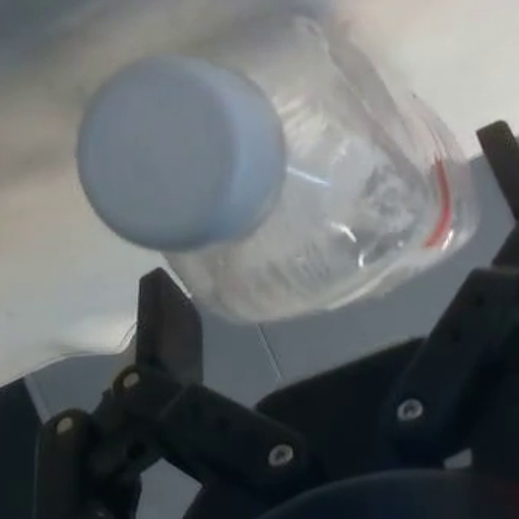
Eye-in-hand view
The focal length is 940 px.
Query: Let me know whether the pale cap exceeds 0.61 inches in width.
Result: yes
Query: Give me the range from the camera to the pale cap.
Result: 6.0 inches
